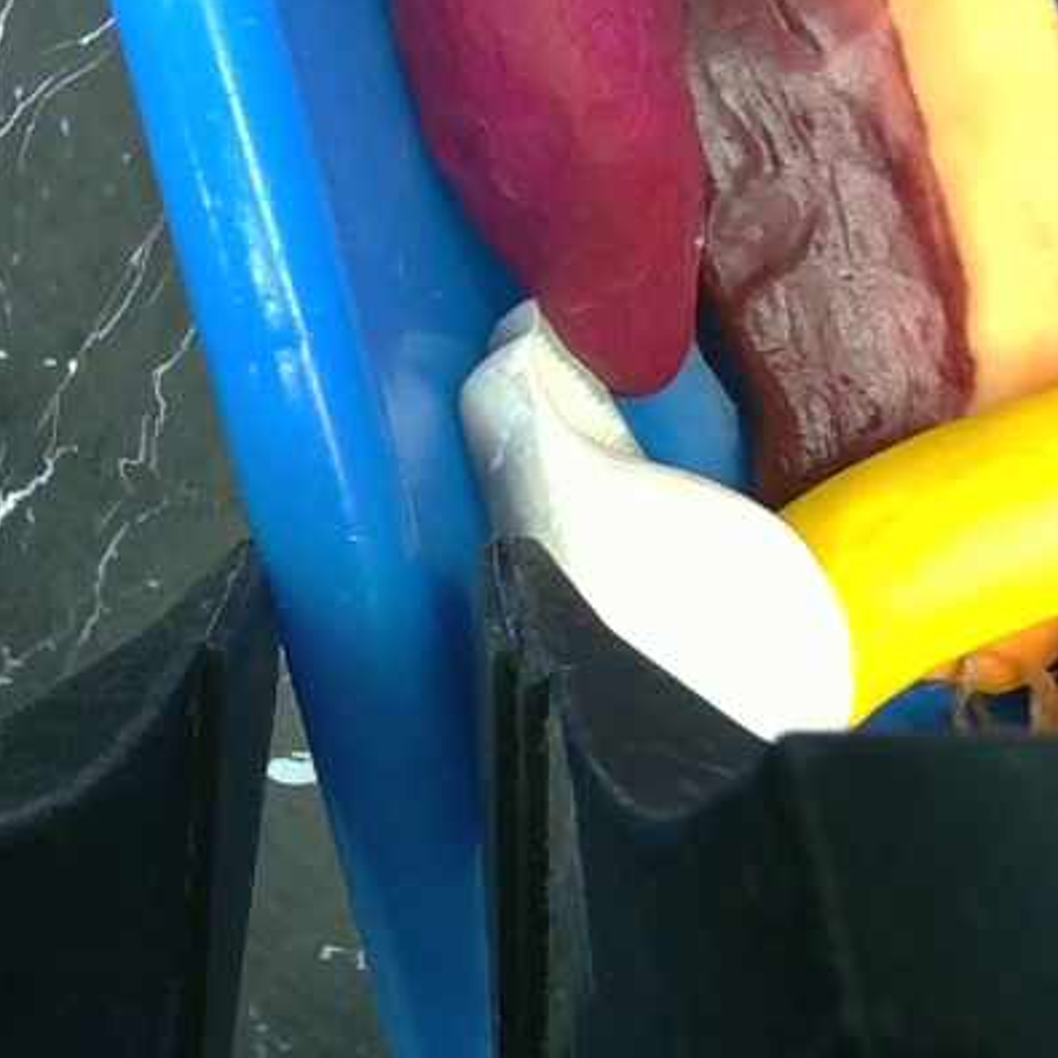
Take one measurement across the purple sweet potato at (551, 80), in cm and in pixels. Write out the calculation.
True size ≈ 4.1 cm
Edge pixels: (417, 99), (685, 63)
Size in pixels = √((685 - 417)² + (99 - 63)²) = 270 px
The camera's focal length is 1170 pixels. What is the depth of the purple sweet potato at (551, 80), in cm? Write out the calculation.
Distance = focal length · true size / size in pixels = 1170 · 4.1 / 270 = 17.8 cm
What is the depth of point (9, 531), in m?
0.268
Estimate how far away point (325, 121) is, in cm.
13.7
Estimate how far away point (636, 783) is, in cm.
6.9
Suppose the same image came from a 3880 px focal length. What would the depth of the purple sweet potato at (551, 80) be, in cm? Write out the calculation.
Distance = focal length · true size / size in pixels = 3880 · 4.1 / 270 = 58.9 cm
